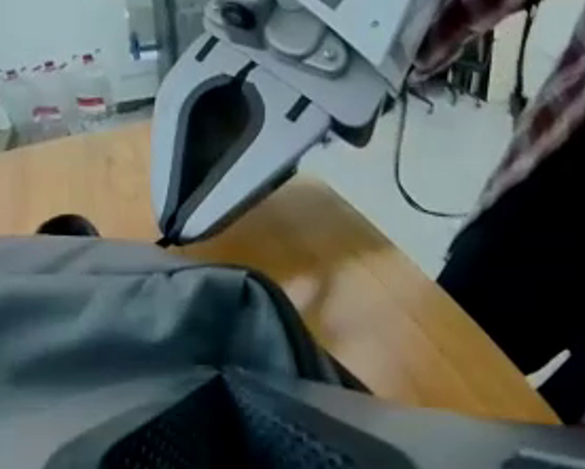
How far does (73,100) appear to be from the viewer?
1.679 meters

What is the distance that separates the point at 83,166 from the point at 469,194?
232.6 centimetres

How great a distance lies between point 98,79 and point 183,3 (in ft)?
2.581

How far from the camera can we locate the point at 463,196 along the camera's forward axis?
2.088 meters

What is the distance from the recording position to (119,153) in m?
0.318

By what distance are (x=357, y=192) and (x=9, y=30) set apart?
2472 mm

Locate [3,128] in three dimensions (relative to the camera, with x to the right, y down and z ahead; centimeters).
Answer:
(-177.2, -65.4, 139.8)

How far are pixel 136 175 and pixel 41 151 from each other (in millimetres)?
137

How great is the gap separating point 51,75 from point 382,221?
2233mm

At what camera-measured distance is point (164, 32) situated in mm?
1657

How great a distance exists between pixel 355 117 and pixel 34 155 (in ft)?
1.184

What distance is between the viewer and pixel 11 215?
0.224 metres

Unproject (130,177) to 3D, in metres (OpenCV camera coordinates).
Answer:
(-0.165, -0.059, 0.295)

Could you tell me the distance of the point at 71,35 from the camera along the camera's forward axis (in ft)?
5.067

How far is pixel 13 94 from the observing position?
55.64 inches

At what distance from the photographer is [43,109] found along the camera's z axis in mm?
1583

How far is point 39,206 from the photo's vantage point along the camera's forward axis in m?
0.240

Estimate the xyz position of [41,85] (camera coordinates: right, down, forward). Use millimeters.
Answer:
(-1576, -960, 1503)
